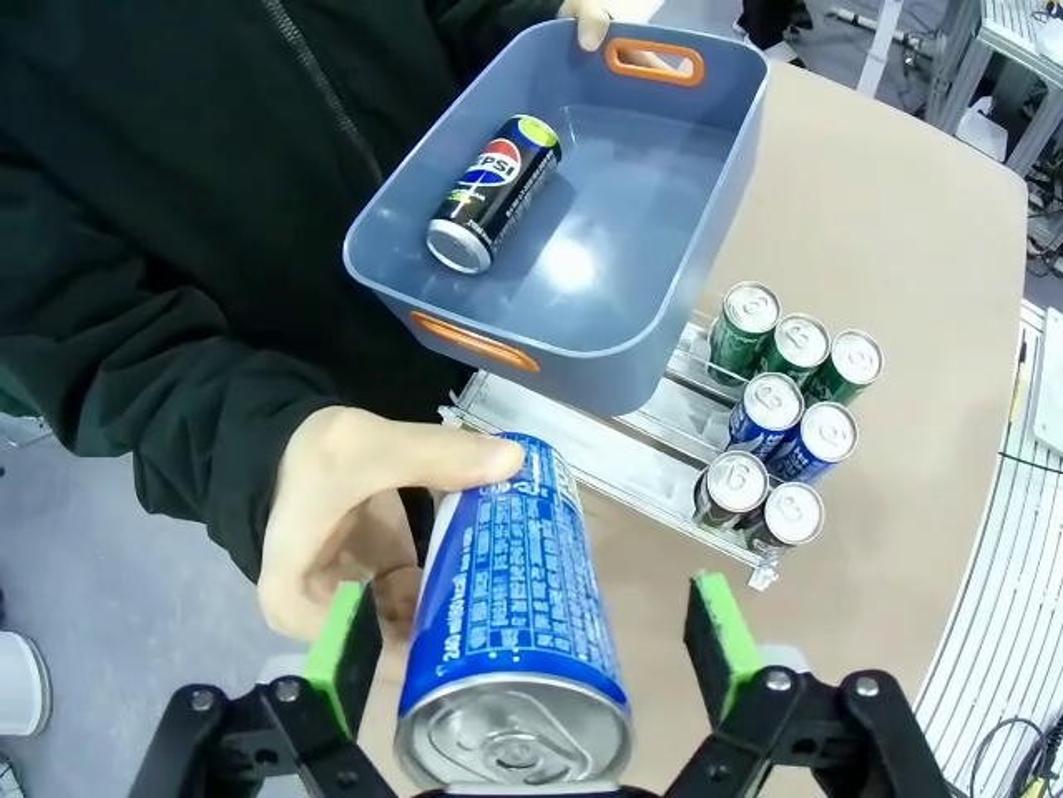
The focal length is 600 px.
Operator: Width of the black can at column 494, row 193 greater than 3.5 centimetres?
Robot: Yes
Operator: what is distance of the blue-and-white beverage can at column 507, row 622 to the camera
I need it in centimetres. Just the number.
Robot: 11.6
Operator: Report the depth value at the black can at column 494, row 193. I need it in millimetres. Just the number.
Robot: 380
